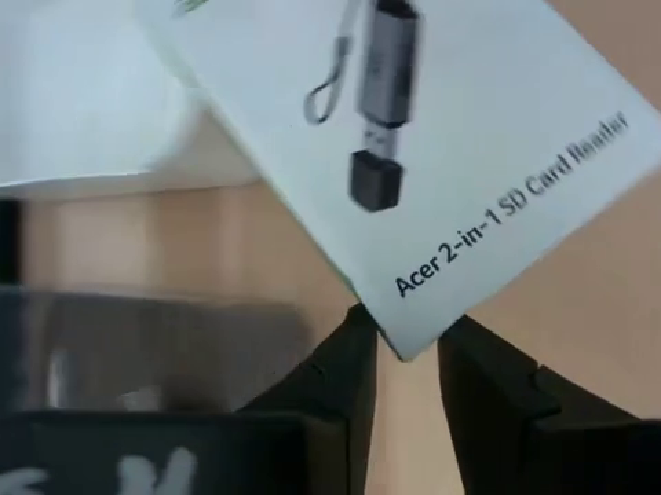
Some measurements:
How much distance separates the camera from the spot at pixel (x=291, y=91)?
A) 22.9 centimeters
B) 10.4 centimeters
B
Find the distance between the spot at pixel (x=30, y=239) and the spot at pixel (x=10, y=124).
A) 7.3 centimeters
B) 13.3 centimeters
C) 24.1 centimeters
A
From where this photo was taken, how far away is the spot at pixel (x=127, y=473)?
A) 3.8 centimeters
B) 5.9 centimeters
A
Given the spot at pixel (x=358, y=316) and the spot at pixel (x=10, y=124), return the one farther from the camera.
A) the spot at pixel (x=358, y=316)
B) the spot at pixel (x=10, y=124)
B
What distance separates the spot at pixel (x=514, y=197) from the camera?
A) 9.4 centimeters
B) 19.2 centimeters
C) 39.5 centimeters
A
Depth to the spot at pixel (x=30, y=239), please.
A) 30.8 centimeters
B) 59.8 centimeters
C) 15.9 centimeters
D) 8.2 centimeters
A
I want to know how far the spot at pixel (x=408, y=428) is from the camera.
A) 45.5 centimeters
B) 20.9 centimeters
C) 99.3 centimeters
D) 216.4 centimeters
B
